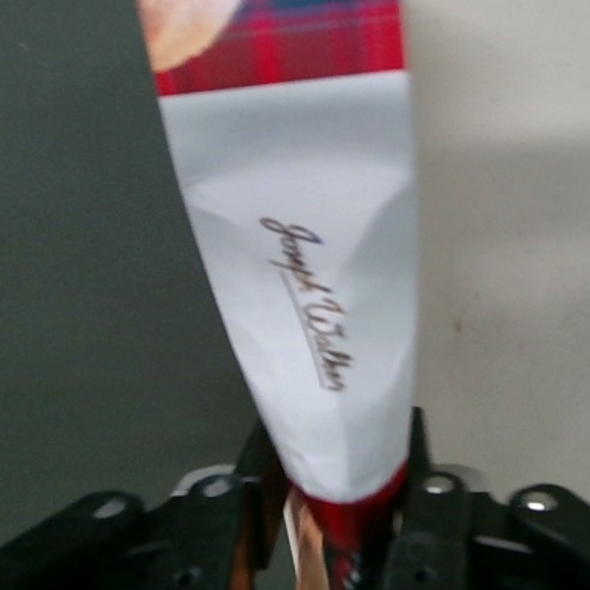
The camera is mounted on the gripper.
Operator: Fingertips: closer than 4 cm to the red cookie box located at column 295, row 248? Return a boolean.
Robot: False
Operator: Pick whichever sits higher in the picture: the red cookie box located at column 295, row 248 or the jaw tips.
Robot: The red cookie box located at column 295, row 248
